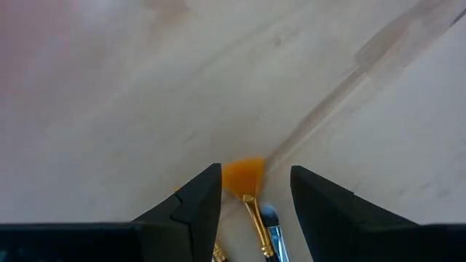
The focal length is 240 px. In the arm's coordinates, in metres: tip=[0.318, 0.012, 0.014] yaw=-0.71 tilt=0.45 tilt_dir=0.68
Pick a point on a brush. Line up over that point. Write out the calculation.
Brush: at (269, 215)
Spot straight below the gripper: (254, 173)
Gap right in the picture ≈ 0.008 m
Gap up in the picture ≈ -0.021 m
Picture right, in the arm's axes = (cos(yaw), sin(yaw)) = (cos(-0.71), sin(-0.71)) = (0.758, -0.652)
Picture up, in the arm's axes = (-sin(yaw), cos(yaw)) = (0.652, 0.758)
Move = gap right × picture right + gap up × picture up = 0.008 × (0.758, -0.652) + (-0.021) × (0.652, 0.758) = (-0.008, -0.021) m
New position = tip + move = (0.318, 0.012) + (-0.008, -0.021) = (0.310, -0.009) m
Distance to move = √((-0.008)² + (-0.021)²) = 0.022 m
Already lined up (within 0.02 m)? 0.022 ≥ 0.02, so no
